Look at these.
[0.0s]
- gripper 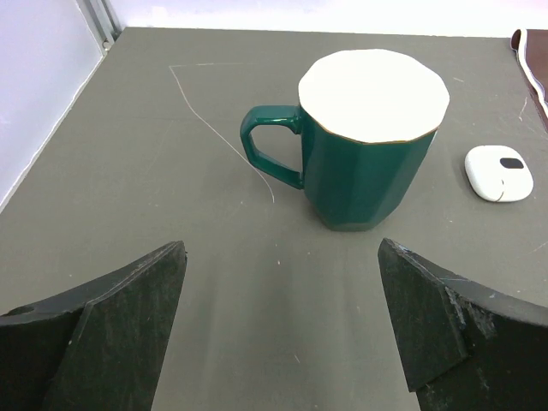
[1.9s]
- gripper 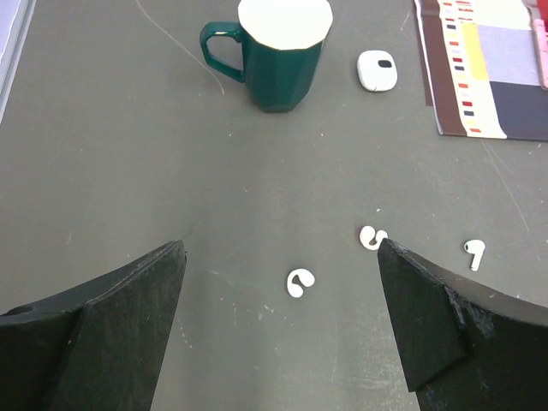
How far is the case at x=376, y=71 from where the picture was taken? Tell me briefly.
Somewhere near 0.399 metres.
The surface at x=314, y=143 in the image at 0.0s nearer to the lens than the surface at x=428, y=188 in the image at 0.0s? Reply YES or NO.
YES
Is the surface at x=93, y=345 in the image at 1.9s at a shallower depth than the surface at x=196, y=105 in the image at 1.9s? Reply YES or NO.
YES
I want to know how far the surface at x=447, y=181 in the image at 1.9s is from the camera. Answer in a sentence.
It's roughly 0.382 metres from the lens.
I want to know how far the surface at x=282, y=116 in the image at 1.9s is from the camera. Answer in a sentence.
The depth is 0.390 metres.
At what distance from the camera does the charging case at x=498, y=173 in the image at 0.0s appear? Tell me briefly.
Around 0.268 metres.
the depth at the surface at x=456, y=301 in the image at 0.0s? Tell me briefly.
0.085 metres or so.
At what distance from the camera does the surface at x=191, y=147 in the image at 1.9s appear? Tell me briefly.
About 0.365 metres.
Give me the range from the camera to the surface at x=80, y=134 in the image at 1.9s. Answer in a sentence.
The surface at x=80, y=134 in the image at 1.9s sits about 0.358 metres away.
